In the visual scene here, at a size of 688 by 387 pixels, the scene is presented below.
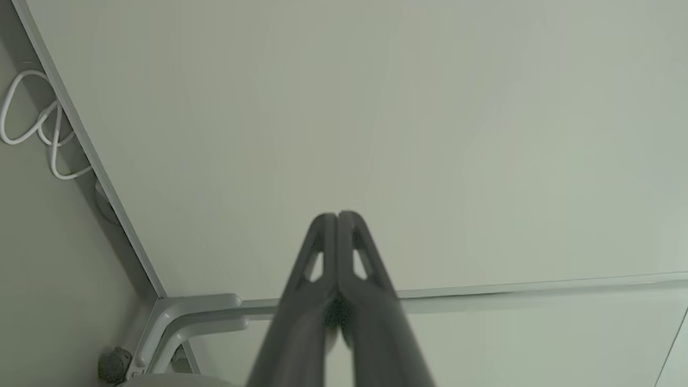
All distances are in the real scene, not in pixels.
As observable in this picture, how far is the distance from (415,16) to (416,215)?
356 mm

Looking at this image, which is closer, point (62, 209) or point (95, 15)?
point (95, 15)

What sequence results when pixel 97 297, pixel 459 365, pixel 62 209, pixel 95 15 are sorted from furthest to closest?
1. pixel 459 365
2. pixel 97 297
3. pixel 62 209
4. pixel 95 15

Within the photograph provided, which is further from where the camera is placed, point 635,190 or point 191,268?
point 191,268

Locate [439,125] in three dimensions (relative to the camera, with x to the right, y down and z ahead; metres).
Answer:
(0.157, -0.112, 0.690)

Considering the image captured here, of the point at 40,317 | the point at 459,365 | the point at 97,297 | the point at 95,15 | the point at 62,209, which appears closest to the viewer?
the point at 95,15

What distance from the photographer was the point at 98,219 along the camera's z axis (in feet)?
2.757

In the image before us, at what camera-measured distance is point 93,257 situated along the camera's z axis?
2.675 ft

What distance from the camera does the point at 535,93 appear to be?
0.655m

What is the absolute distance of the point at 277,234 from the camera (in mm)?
826

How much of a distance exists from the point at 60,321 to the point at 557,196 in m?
0.902

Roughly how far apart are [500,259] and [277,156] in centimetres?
49.4

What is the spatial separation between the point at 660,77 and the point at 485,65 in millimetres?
277

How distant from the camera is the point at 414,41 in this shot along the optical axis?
61.5cm

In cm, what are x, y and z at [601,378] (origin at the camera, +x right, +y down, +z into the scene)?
(65.1, 46.9, 103.6)

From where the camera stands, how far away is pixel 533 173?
2.419 feet

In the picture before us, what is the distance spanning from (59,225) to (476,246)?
30.35 inches

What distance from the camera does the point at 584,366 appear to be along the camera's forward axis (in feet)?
3.327

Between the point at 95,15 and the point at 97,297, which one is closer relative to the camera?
the point at 95,15

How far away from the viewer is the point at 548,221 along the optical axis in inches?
31.34

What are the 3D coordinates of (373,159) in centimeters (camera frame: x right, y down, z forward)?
(5.3, -5.8, 72.8)

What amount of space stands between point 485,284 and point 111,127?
2.554 ft

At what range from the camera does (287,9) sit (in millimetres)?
591
